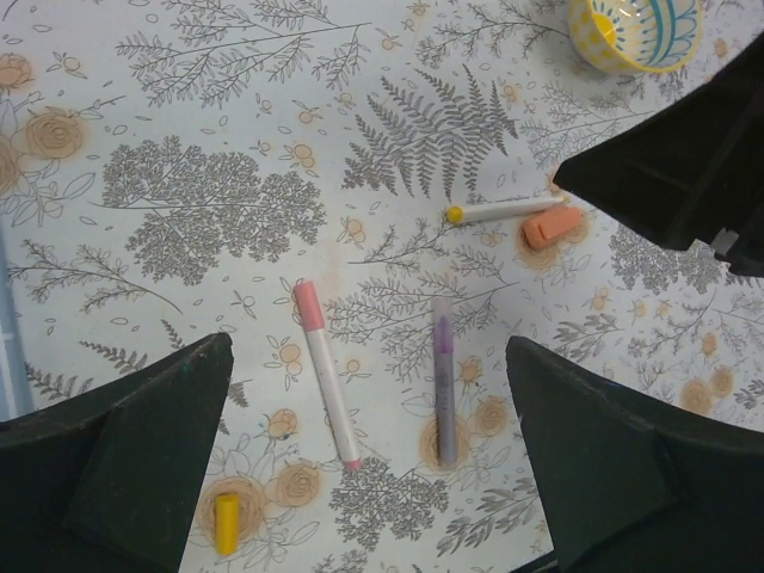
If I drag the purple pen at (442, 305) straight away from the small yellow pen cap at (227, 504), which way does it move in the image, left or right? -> right
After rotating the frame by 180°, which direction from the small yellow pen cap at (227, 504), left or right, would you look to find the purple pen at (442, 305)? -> left
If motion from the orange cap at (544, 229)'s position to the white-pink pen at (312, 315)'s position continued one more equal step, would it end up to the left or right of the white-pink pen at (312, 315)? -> left
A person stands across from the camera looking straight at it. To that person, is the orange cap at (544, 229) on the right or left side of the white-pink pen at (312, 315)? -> left
